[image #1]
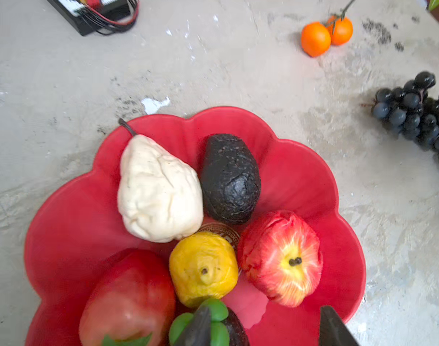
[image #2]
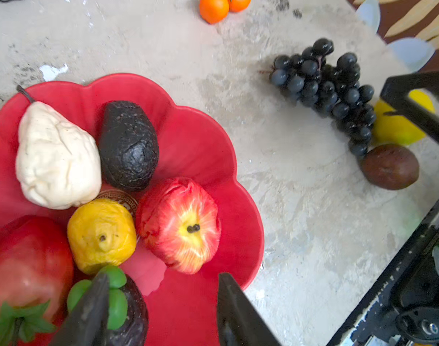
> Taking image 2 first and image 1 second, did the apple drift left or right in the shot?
right
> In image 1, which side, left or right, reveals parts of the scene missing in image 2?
left
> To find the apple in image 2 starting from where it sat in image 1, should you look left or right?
left
